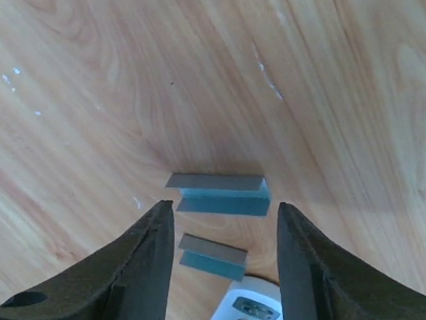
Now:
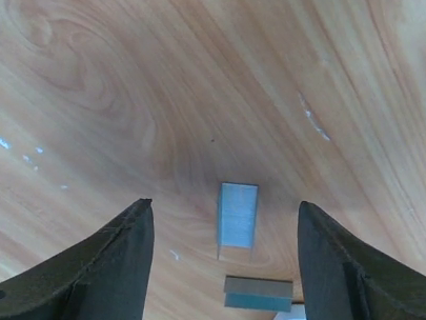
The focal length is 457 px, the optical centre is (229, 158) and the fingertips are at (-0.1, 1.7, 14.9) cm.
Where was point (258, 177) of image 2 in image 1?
[214, 131]
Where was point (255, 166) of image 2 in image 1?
[211, 118]
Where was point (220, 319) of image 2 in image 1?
[178, 279]
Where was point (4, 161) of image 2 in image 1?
out of view
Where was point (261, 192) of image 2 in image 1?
[217, 148]
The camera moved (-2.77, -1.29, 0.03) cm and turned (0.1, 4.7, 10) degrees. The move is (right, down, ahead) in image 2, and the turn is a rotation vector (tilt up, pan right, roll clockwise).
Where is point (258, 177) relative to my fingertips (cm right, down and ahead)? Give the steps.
Same point in image 1: (214, 131)
Lens distortion: small
Without the rotation = (214, 131) rotated by (-0.1, -4.7, -10) degrees = (172, 138)
Disparity in x = 172 - 258 = -86 px
Pixels from centre = 172 - 229 = -57 px
Depth = (focal length * move right - pixels from centre * move ahead) / disparity = (457 * (-2.77) - (-57) * 0.03) / (-86) = (-1265.89 - (-1.71)) / (-86) = -1264.18 / (-86) = 14.7 cm
Right of the camera = (x - centre x) * depth / focal length = (258 - 229) * 14.7 / 457 = 0.9 cm
Down from the camera = (y - centre y) * depth / focal length = (177 - 158) * 14.7 / 457 = 0.6 cm
Offset = (right, down, depth) - fingertips = (0.9, 0.6, 14.7) - (-0.1, 1.7, 14.9) = (1.0, -1.1, -0.2) cm
Between the fingers? maybe
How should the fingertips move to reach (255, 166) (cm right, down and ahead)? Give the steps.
Same point in image 1: (211, 118)
Lens distortion: small
Without the rotation = (211, 118) rotated by (-0.1, -4.7, -10) degrees = (167, 126)
Disparity in x = 167 - 255 = -88 px
Pixels from centre = 167 - 229 = -62 px
Depth = (focal length * move right - pixels from centre * move ahead) / disparity = (457 * (-2.77) - (-62) * 0.03) / (-88) = (-1265.89 - (-1.86)) / (-88) = -1264.03 / (-88) = 14.4 cm
Right of the camera = (x - centre x) * depth / focal length = (255 - 229) * 14.4 / 457 = 0.8 cm
Down from the camera = (y - centre y) * depth / focal length = (166 - 158) * 14.4 / 457 = 0.3 cm
Offset = (right, down, depth) - fingertips = (0.8, 0.3, 14.4) - (-0.1, 1.7, 14.9) = (0.9, -1.4, -0.5) cm
Between the fingers? maybe
